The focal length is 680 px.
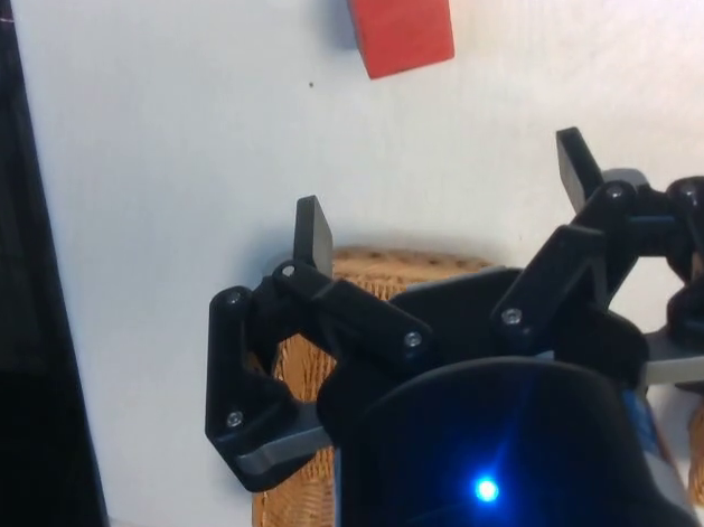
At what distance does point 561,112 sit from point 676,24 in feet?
0.272

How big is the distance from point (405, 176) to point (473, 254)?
8.6 cm

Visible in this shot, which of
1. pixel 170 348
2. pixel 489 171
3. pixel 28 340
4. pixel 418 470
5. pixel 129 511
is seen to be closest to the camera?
pixel 418 470

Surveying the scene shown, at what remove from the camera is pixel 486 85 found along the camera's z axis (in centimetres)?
43.4

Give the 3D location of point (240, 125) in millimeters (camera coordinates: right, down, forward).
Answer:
(-71, -88, 437)

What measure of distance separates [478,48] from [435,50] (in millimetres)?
67

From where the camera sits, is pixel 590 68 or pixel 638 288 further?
pixel 638 288

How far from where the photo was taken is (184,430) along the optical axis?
585mm

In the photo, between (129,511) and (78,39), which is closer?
(78,39)

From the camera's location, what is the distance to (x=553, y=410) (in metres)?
0.110

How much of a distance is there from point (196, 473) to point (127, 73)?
367 millimetres

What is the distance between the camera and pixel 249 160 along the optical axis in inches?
17.74

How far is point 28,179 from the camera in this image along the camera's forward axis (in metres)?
1.268

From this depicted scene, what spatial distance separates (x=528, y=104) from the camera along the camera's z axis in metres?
0.444

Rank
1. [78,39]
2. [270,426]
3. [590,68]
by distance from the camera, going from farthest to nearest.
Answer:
[590,68], [78,39], [270,426]

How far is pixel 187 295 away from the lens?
0.507 meters

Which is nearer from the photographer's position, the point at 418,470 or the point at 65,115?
the point at 418,470

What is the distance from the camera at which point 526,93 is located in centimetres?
44.0

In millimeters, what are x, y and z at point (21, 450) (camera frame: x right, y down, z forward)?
(-696, 395, 1444)

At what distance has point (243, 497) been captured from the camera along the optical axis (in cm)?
64.2

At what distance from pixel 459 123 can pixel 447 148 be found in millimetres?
18

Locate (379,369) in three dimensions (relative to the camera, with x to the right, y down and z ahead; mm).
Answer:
(6, 22, 141)

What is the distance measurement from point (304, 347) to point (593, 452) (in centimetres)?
41.6
